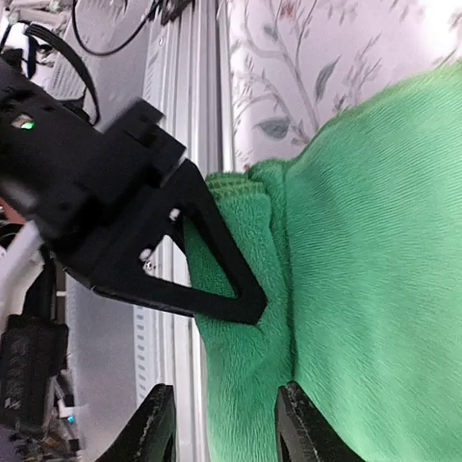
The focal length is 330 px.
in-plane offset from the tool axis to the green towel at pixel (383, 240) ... right 6.8 centimetres, then up 2.8 centimetres
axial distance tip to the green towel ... 5.2 centimetres
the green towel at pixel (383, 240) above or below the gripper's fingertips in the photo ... above
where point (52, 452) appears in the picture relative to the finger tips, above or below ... below
